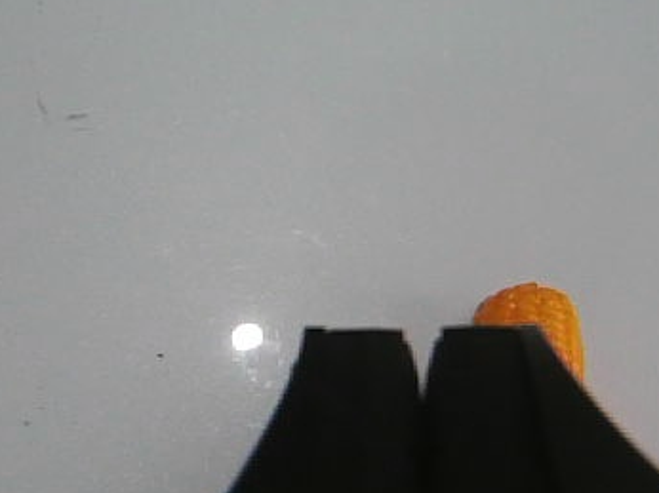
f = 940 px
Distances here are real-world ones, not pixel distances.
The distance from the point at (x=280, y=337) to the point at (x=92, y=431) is 0.083m.
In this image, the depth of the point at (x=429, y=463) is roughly 0.094m.
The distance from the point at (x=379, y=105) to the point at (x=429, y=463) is 0.413m.
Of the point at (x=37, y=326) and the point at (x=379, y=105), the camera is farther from the point at (x=379, y=105).
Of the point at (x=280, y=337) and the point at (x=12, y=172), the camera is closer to the point at (x=280, y=337).
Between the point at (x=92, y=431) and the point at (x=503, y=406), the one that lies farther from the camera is the point at (x=92, y=431).
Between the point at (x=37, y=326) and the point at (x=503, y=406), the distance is 0.361m.
